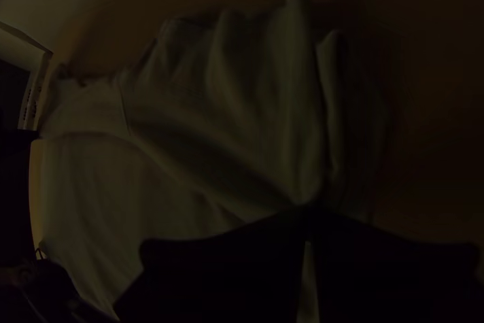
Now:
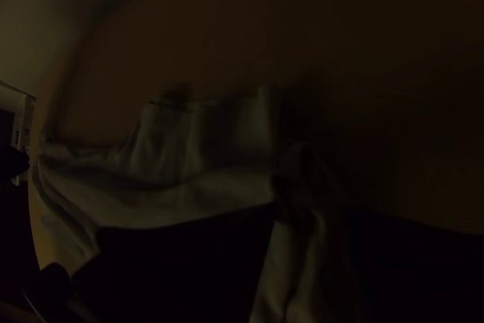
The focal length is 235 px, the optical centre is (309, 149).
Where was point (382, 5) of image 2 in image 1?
out of view
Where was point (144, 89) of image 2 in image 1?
[173, 13]
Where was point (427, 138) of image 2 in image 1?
[461, 62]
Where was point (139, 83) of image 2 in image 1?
[168, 9]
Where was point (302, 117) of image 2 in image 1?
[336, 28]
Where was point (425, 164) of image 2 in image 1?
[461, 86]
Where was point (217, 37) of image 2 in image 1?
out of view
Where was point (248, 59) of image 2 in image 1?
out of view
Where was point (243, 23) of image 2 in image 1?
out of view
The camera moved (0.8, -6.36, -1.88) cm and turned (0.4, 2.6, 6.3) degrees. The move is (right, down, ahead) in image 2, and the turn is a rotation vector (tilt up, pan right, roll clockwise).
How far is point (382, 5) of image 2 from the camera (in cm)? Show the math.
Match in image 1: out of view, so can't triangulate
Estimated depth ≈ 17.3 cm
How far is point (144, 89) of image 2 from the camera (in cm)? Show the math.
Match in image 1: (173, 13)
Lens distortion: too large to triangulate
Estimated depth ≈ 20.2 cm
